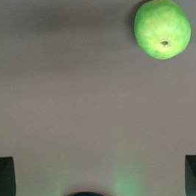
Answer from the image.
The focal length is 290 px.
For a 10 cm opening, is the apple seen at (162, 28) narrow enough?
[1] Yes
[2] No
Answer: [1] Yes
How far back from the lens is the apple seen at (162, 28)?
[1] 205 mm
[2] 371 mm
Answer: [2] 371 mm
